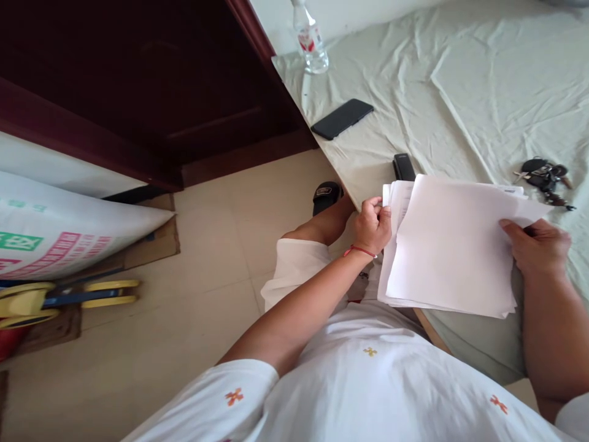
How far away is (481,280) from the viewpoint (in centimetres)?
23.3

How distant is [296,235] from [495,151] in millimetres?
552

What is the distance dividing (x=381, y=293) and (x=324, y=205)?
0.729 metres

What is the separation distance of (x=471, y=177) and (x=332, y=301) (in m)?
0.420

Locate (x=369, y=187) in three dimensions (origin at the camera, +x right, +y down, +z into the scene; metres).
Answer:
(0.161, -0.097, 0.396)

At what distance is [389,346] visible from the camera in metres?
0.215

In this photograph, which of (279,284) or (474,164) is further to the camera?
(279,284)

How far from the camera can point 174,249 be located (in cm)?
135.8

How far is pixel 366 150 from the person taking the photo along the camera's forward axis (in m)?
0.433

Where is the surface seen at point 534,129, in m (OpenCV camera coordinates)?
(0.513, -0.272, 0.283)

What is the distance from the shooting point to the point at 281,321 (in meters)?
0.286

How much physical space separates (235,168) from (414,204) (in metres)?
1.368

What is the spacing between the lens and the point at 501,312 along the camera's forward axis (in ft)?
0.705

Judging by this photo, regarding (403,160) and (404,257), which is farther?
(403,160)

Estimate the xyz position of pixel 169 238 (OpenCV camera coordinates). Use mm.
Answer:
(-674, 133, 1401)

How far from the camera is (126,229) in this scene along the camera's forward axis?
1350 mm

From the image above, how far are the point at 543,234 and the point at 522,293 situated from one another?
5.47 inches

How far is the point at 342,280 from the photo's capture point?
1.010 ft

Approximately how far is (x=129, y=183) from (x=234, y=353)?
145.4cm

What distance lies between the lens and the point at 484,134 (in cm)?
32.7
